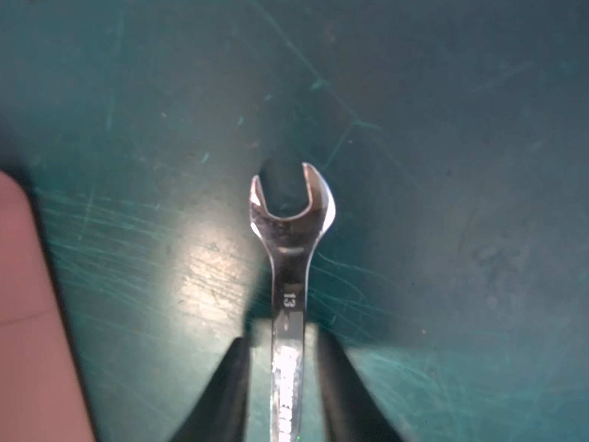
i need the depth for pixel (18, 179)
Measure in m. A rough figure will do. Tell me briefly.
Looks like 0.08 m.
what depth is pixel (100, 243) at
Measure in m. A rough figure will do. Answer in a sentence.
Pixel (100, 243) sits about 0.08 m away.
Where along the depth axis is pixel (501, 24), counting from the camera? Measure in m. A rough figure will do. Tell me briefly.
Roughly 0.07 m from the viewpoint.
Seen from the camera, which is farther off, pixel (17, 115) or pixel (514, 354)? Answer in a sentence.
That would be pixel (514, 354).
Determine the distance from pixel (501, 24) to pixel (491, 373). Measure in m. A rough figure will do. Tell me briefly.
About 0.10 m apart.
